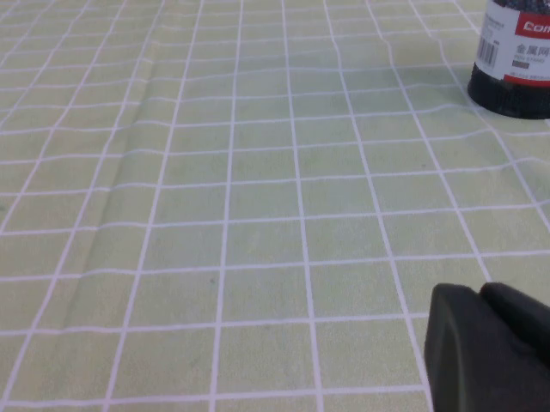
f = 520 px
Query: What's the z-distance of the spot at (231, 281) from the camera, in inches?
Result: approximately 11.4 in
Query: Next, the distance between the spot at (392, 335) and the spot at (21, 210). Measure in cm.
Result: approximately 25.0 cm
